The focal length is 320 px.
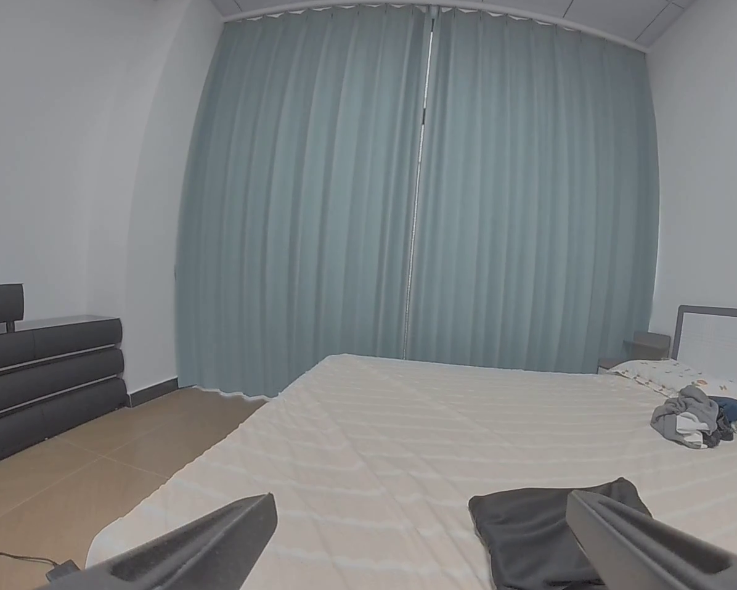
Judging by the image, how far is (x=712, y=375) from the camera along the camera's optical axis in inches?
40.32

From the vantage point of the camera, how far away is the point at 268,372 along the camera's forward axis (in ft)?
6.875

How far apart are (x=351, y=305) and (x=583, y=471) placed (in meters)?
1.625

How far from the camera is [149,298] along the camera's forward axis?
76.36 inches

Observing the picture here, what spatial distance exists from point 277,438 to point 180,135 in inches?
91.09

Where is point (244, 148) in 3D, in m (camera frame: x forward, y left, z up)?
(2.109, 0.863, 1.013)

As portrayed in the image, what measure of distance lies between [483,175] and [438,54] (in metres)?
0.952

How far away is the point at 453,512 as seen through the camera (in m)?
0.412

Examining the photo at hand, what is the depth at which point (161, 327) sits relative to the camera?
6.717ft

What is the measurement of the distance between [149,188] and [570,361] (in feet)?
9.618

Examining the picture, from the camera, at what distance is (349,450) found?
0.604 m

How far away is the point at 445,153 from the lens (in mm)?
1916

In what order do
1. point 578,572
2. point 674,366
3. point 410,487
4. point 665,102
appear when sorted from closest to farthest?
point 578,572
point 410,487
point 674,366
point 665,102

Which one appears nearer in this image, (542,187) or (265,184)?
(542,187)

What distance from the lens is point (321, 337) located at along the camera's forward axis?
6.671 ft

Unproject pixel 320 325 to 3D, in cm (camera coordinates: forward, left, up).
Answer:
(203.4, 30.9, -19.1)

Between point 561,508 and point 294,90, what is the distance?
2.568 meters

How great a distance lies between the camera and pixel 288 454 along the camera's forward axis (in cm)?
57.5

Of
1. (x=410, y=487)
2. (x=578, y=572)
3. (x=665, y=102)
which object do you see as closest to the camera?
(x=578, y=572)

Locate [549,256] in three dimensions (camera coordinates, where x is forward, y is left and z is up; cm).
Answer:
(181.0, -112.0, 26.8)

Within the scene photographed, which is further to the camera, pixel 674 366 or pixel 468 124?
pixel 468 124

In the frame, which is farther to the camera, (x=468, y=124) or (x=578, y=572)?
(x=468, y=124)

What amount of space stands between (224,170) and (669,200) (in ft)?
9.880
